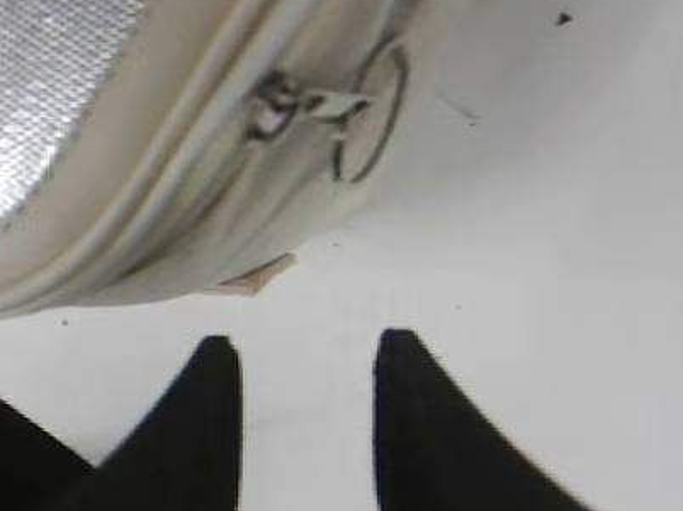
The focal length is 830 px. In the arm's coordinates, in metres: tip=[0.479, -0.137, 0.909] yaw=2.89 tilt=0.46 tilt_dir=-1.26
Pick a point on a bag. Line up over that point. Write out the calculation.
Bag: pixel (84, 77)
Where the gripper would land: (412, 295)
Gap right in the picture ≈ -0.033 m
Gap up in the picture ≈ 0.047 m
Picture right, in the arm's axes = (cos(yaw), sin(yaw)) = (cos(2.89), sin(2.89)) = (-0.969, 0.249)
Picture up, in the arm's axes = (-sin(yaw), cos(yaw)) = (-0.249, -0.969)
Move = gap right · picture right + gap up · picture up = -0.033 · (-0.969, 0.249) + 0.047 · (-0.249, -0.969) = (0.020, -0.054) m
Target = tip + move = (0.479, -0.137) + (0.020, -0.054) = (0.499, -0.191) m
Distance to move = √(0.020² + (-0.054)²) = 0.058 m
Already lined up (within 0.02 m)? 0.058 ≥ 0.02, so no
